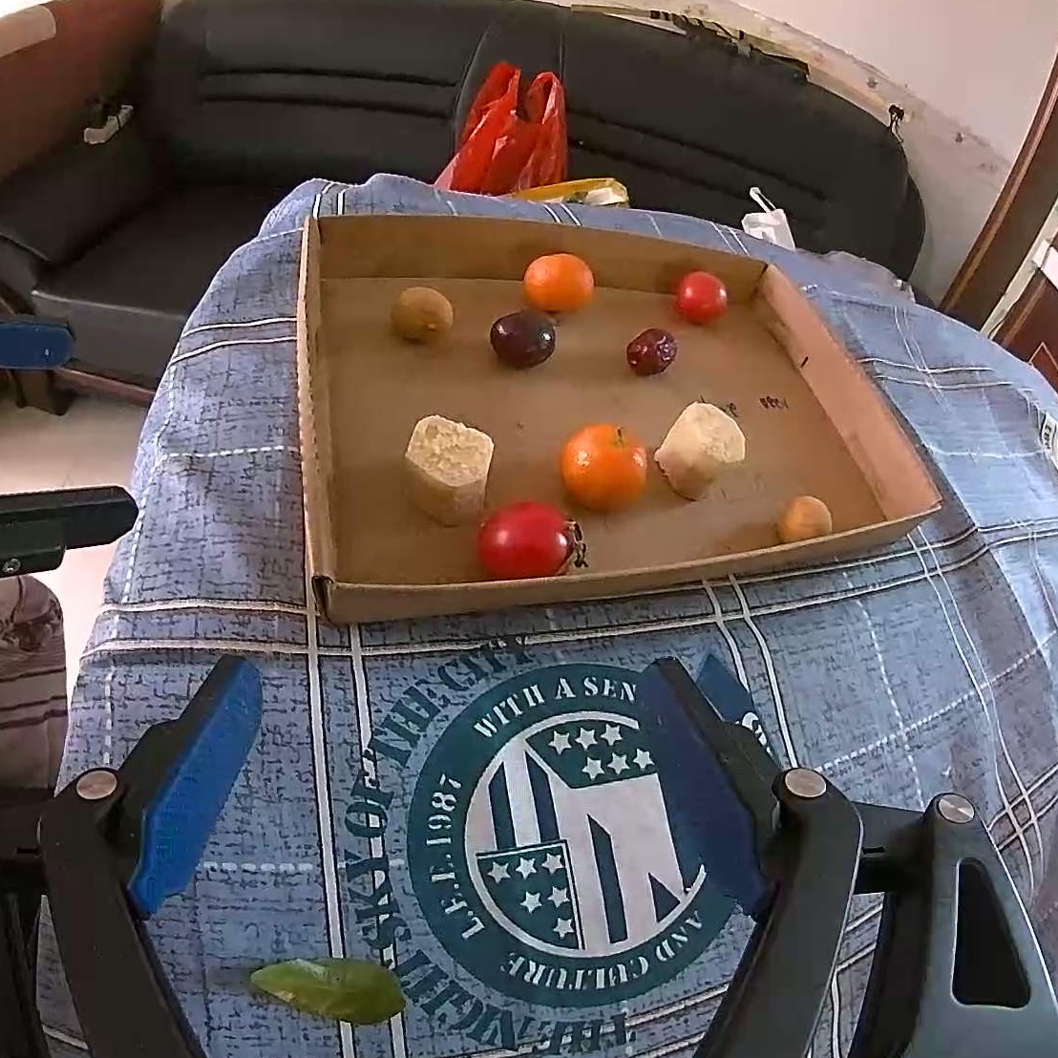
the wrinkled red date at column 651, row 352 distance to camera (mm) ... 272
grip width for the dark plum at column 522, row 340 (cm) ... 3.1
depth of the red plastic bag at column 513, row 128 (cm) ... 89.6
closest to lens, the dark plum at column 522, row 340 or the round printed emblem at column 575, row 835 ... round printed emblem
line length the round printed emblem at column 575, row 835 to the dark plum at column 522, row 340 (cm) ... 20.4
